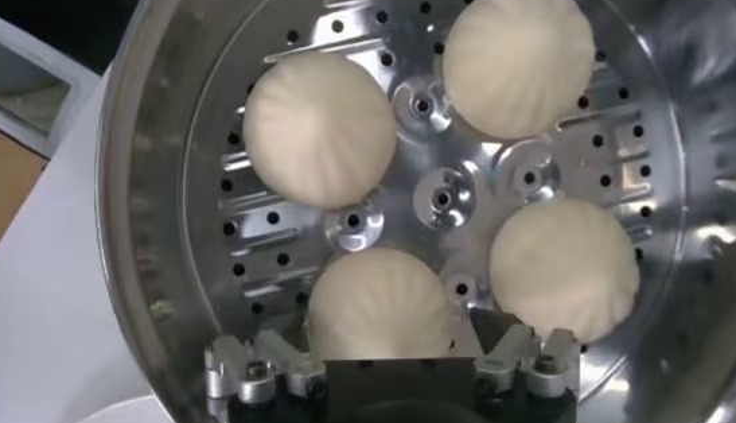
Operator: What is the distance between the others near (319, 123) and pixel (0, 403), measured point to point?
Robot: Estimated: 40.9 cm.
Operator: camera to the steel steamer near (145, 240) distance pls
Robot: The steel steamer near (145, 240) sits about 19.4 cm away.
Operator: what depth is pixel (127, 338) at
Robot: I'd say 16.6 cm.
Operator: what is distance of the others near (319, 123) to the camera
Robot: Roughly 19.8 cm.
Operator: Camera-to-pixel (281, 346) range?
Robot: Depth: 17.0 cm.
